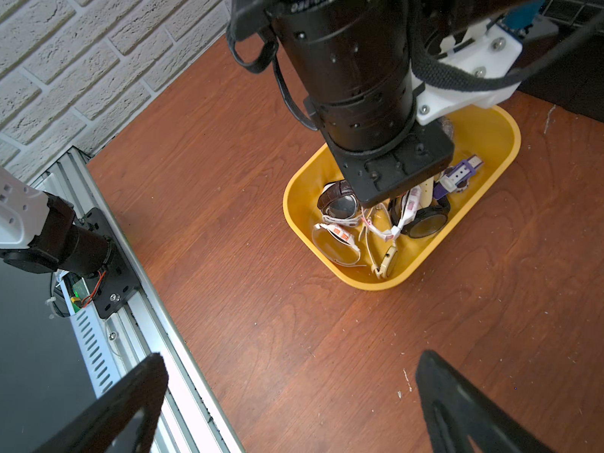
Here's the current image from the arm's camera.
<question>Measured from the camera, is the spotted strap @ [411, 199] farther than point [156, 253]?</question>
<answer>No.</answer>
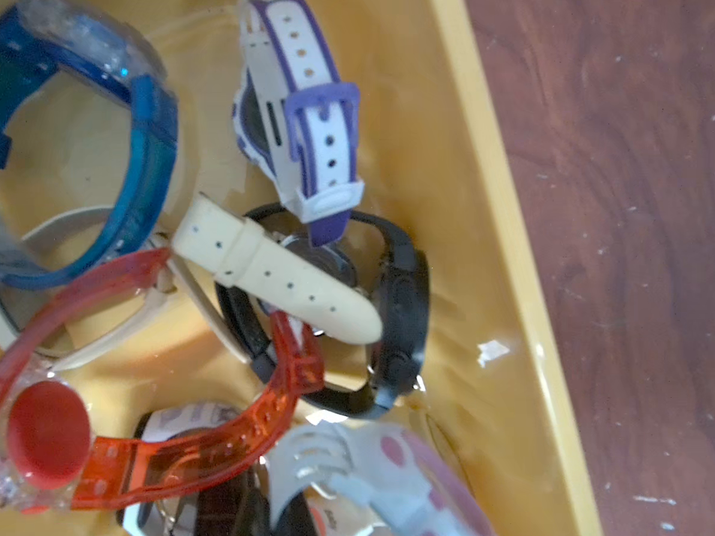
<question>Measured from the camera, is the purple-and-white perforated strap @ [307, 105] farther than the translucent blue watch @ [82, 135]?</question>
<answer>No.</answer>
